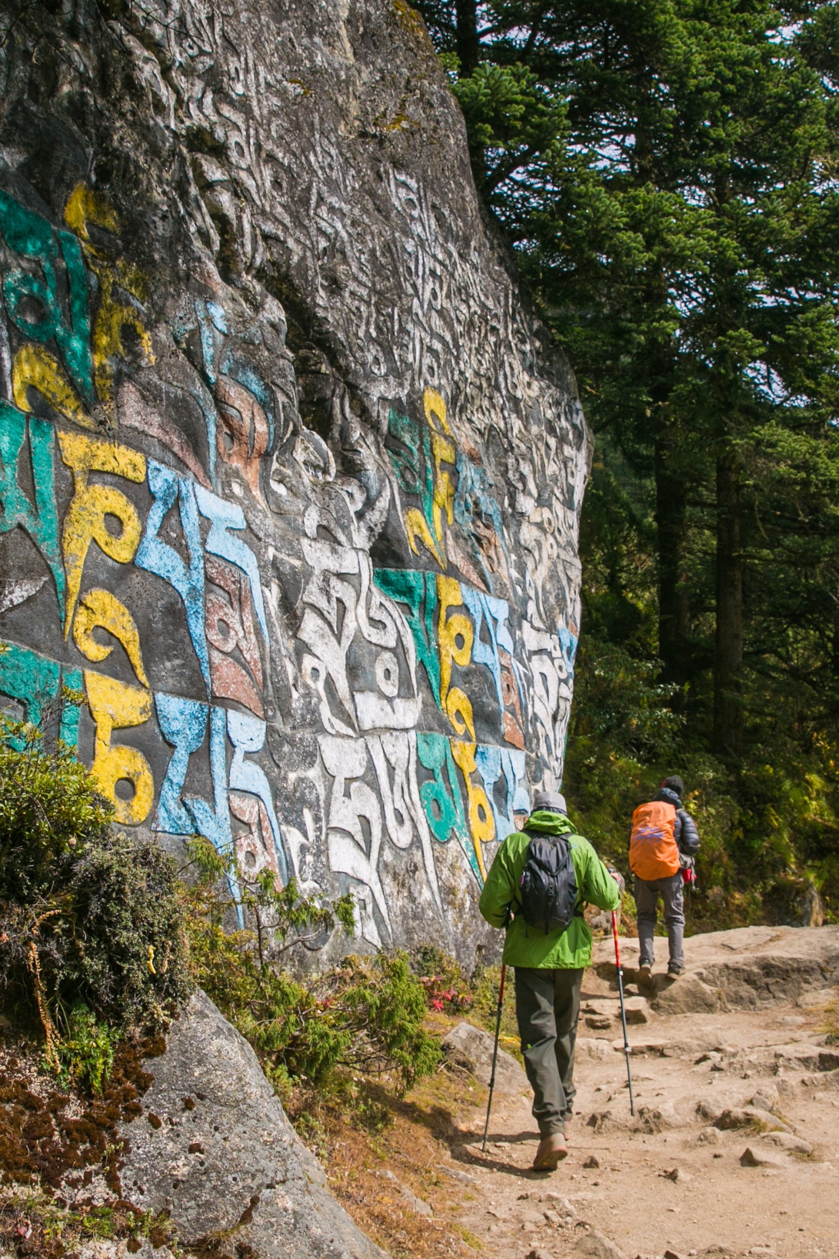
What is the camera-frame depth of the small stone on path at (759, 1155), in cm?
508.2
